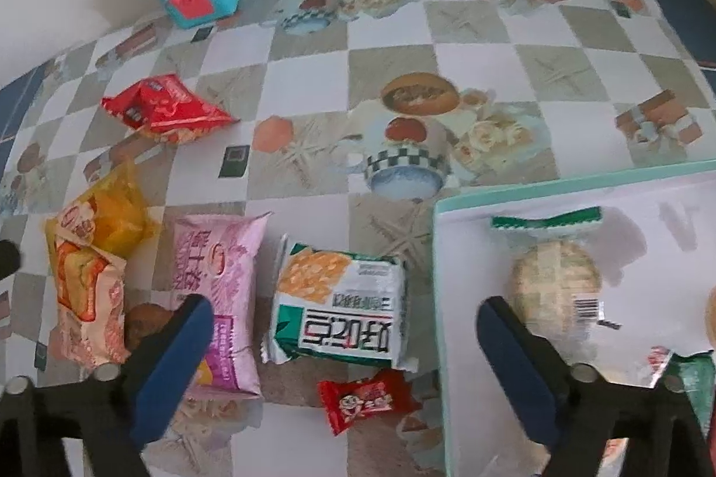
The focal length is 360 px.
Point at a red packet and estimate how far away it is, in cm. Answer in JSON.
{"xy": [386, 392], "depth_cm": 15.3}
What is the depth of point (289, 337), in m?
0.156
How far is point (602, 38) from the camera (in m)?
0.231
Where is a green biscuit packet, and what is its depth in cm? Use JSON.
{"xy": [340, 305], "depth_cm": 16.1}
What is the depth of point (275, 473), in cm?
15.0
